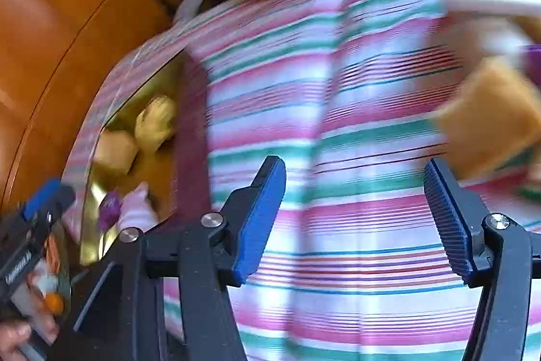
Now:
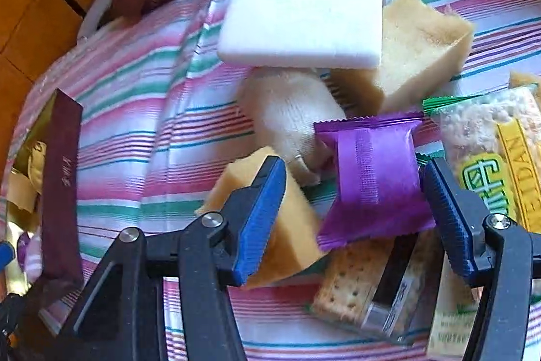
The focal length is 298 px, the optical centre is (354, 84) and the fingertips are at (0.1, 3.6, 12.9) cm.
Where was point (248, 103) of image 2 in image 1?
[458, 41]
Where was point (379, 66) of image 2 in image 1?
out of view
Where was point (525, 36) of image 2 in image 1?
out of view
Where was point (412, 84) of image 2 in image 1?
out of view
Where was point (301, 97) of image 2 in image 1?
[508, 33]
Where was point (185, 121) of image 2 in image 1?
[377, 64]
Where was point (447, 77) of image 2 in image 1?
out of view
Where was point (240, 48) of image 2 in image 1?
out of view
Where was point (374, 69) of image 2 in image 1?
out of view
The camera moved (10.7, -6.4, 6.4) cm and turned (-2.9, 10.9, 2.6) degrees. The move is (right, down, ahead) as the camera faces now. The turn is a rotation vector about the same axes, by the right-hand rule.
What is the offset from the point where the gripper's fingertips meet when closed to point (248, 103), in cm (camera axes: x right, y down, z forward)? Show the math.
Match in image 1: (458, 41)
Lens distortion: too large to triangulate
Depth by eye ≈ 17.8 cm
Right of the camera ≈ -6.6 cm
Down from the camera ≈ 1.2 cm
Offset = (right, down, depth) - fingertips = (-6.6, 1.2, 17.8) - (0.1, 3.6, 12.9) = (-6.7, -2.4, 4.9) cm
Between the fingers? no
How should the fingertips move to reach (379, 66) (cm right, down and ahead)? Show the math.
Match in image 1: out of view, so can't triangulate
Depth by eye ≈ 16.7 cm
Right of the camera = (x - centre x) * depth / focal length = (379 - 354) * 16.7 / 298 = 1.4 cm
Down from the camera = (y - centre y) * depth / focal length = (66 - 84) * 16.7 / 298 = -1.0 cm
Offset = (right, down, depth) - fingertips = (1.4, -1.0, 16.7) - (0.1, 3.6, 12.9) = (1.3, -4.6, 3.8) cm
Between the fingers? no
